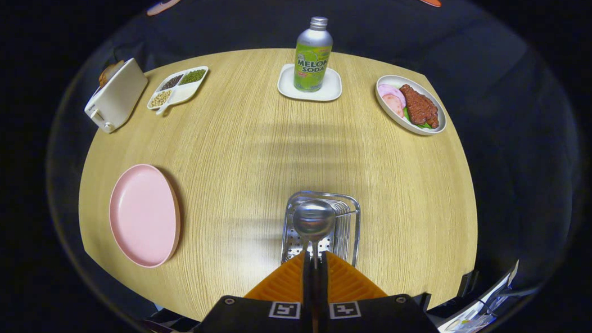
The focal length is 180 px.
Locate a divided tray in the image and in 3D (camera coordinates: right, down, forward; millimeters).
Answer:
[177, 88], at (-304, -230, 351)

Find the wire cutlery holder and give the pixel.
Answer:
[346, 225]

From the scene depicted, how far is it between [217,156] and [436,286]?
0.491 m

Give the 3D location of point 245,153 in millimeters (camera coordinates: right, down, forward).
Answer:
(-85, -26, 300)

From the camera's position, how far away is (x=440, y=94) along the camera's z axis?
1.780ft

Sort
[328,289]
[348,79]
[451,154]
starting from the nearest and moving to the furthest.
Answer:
[328,289] < [451,154] < [348,79]

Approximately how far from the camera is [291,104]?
13.68 inches

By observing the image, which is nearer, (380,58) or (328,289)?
(328,289)

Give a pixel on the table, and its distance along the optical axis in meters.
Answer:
[243,155], 0.299 meters

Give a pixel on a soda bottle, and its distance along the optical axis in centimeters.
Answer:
(312, 54), 25.2 centimeters

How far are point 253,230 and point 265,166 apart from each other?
0.375 ft

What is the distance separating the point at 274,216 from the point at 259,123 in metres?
0.190

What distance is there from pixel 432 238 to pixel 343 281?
10.62 inches

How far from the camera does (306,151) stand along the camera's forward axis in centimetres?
30.3

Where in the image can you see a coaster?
(333, 86)

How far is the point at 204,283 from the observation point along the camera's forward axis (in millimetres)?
205

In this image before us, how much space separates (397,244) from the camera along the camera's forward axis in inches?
9.30

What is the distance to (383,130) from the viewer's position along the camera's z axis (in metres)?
0.328

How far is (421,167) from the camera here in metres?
0.296

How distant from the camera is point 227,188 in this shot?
274 millimetres

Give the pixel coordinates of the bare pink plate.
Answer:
(144,216)

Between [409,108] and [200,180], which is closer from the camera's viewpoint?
[200,180]

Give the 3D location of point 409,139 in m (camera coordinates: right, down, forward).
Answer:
(0.228, -0.067, 0.323)
